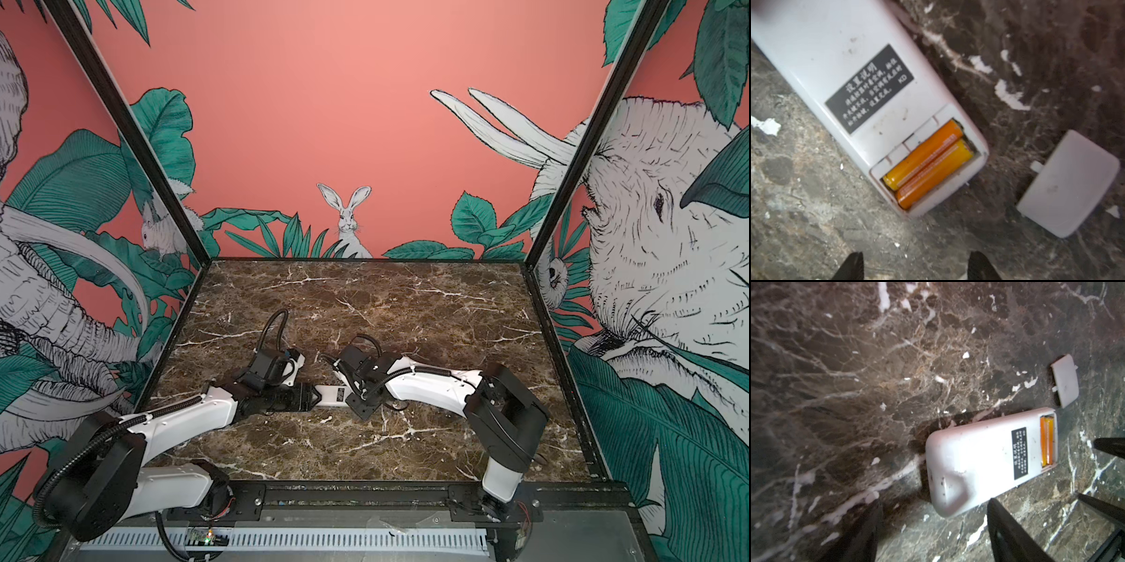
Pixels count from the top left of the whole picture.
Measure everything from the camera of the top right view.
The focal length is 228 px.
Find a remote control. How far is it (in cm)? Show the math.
Location: (834, 40)
Opposite edges: (802, 99), (901, 25)
Span in the image = √((901 - 802)² + (99 - 25)²) = 124 px
Real span ≈ 5.3 cm
Distance = focal length · real span / span in the image = 228 · 5.3 / 124 = 9.7 cm
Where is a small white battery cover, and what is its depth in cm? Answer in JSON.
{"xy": [1068, 182], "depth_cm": 11.9}
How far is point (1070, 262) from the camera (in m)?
0.13
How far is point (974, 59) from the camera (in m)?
0.11
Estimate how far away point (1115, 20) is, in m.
0.11
